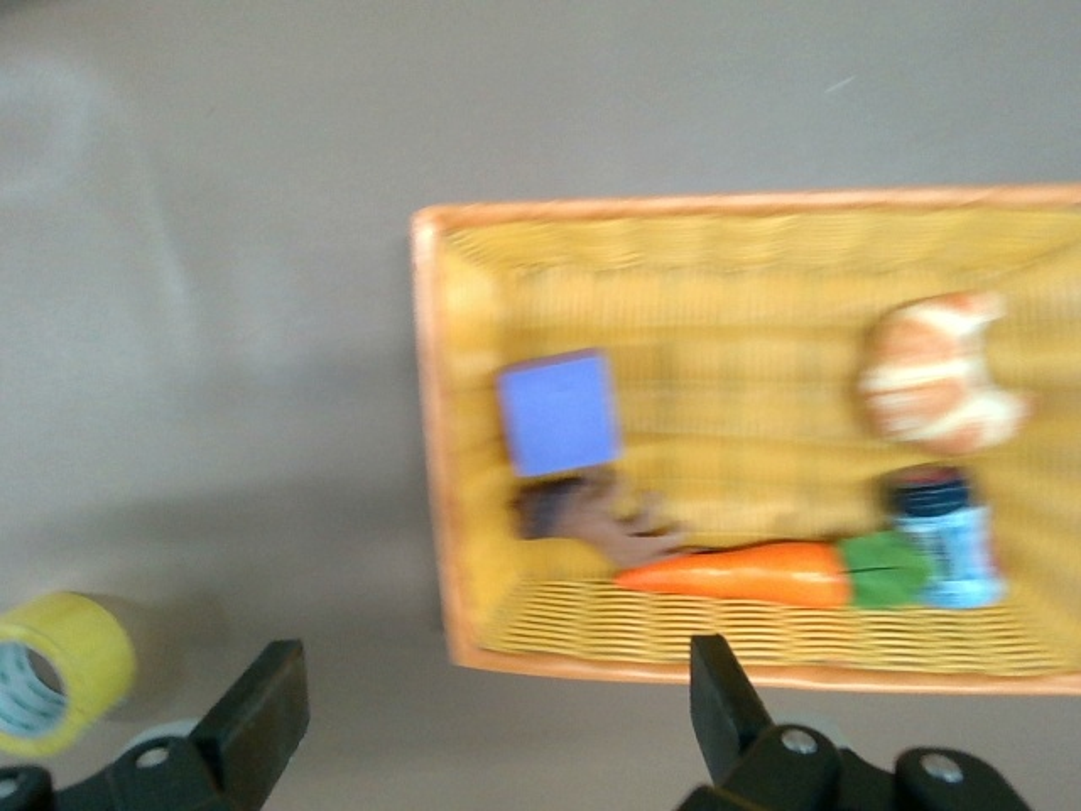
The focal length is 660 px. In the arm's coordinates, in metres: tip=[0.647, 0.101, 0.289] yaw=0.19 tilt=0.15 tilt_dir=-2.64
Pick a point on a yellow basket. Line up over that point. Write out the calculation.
Yellow basket: at (730, 308)
Spot straight below the gripper: (575, 450)
Error right in the picture ~ 0.094 m
Error up in the picture ~ 0.080 m
Picture right, in the arm's axes = (cos(yaw), sin(yaw)) = (cos(0.19), sin(0.19)) = (0.982, 0.189)
Picture up, in the arm's axes = (-sin(yaw), cos(yaw)) = (-0.189, 0.982)
Move = error right * picture right + error up * picture up = 0.094 * (0.982, 0.189) + 0.080 * (-0.189, 0.982) = (0.077, 0.096) m
Goal = tip + move = (0.647, 0.101) + (0.077, 0.096) = (0.724, 0.197) m
Length of the move = sqrt(0.077**2 + 0.096**2) = 0.123 m
Lined up before moving (within 0.02 m)? 0.123 >= 0.02, so no
